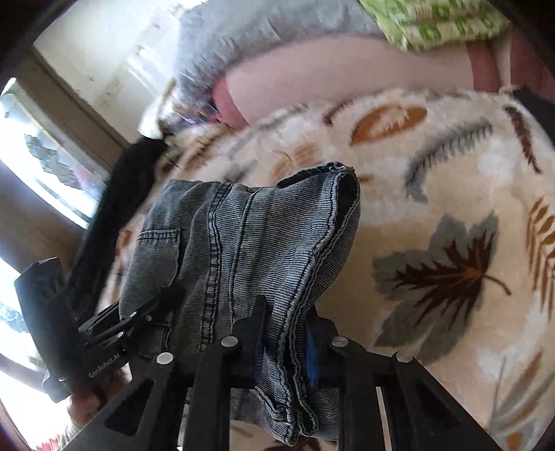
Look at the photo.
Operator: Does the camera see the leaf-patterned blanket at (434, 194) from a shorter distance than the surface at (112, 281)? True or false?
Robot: True.
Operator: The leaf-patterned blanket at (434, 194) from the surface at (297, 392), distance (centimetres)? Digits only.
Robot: 23.7
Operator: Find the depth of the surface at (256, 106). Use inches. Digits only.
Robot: 19.0
